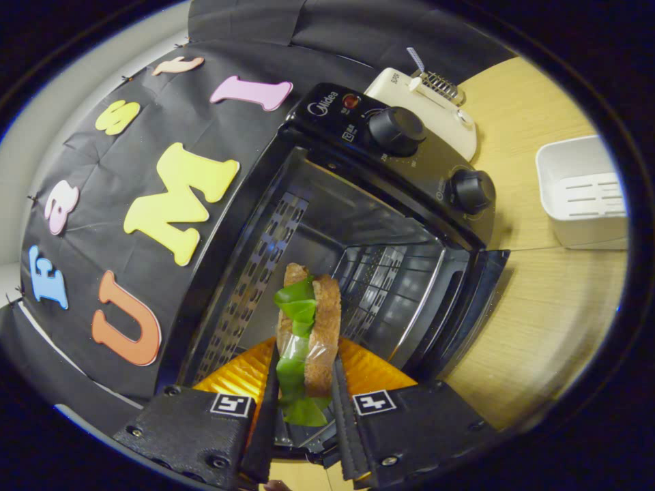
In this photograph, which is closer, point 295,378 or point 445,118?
point 295,378

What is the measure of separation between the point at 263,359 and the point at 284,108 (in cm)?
72.5

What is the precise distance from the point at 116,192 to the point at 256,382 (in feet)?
2.601

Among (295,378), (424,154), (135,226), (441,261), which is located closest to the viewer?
(295,378)

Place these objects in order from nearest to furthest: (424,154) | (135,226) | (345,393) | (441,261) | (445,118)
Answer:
1. (345,393)
2. (424,154)
3. (441,261)
4. (445,118)
5. (135,226)

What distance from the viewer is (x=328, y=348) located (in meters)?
0.101

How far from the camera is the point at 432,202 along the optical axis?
12.3cm

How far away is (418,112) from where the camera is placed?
190mm

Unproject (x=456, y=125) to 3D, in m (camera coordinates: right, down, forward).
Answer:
(0.170, -0.167, 0.198)

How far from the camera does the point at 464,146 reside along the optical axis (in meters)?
0.204

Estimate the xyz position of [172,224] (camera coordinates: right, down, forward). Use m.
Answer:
(-0.425, -0.070, 0.496)

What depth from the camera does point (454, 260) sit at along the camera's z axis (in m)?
0.146

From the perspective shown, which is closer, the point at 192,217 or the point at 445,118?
the point at 445,118

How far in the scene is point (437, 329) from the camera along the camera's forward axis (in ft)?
0.426

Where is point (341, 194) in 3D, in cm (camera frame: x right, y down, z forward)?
(1.1, -4.1, 15.4)

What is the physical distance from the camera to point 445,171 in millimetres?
125

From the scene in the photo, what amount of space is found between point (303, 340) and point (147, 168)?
74.4cm

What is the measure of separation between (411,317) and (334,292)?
8.7 centimetres

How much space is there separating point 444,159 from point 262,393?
18.3 centimetres

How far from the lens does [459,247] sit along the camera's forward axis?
0.143m

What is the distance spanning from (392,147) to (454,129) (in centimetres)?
17.9

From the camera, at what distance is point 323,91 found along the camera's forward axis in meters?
0.104

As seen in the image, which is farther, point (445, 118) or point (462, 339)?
point (445, 118)
